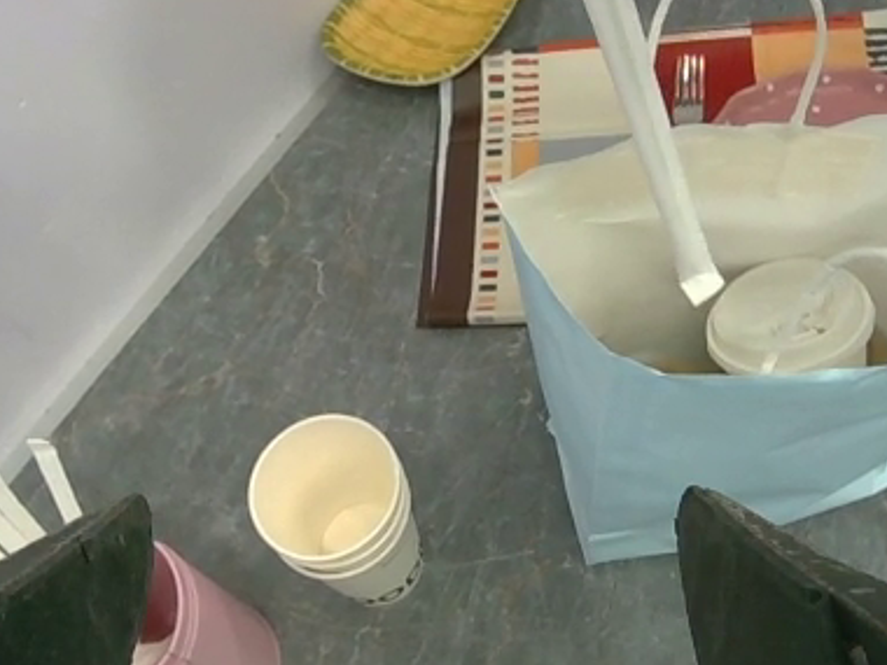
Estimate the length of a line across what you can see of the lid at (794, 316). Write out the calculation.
Physical size ≈ 8.7 cm
Opposite edges: (710, 316), (874, 316)
Apparent size = 874 - 710 = 164 px
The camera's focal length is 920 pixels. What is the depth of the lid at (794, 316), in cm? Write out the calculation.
Distance = focal length × physical size / apparent size = 920 × 8.7 / 164 = 48.8 cm
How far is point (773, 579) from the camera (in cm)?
10.8
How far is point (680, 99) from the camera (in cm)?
77.8
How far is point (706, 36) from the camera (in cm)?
80.0
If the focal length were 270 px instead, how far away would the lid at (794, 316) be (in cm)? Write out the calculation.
Distance = focal length × physical size / apparent size = 270 × 8.7 / 164 = 14.3 cm
